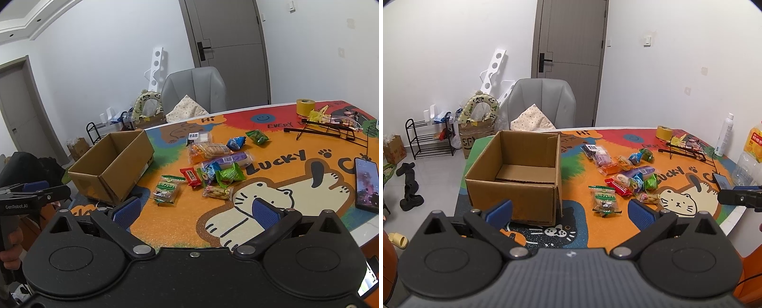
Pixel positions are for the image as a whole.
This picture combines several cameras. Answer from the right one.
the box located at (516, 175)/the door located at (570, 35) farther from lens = The door
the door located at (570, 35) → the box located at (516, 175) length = 1.96 m
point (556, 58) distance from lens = 1.81 m
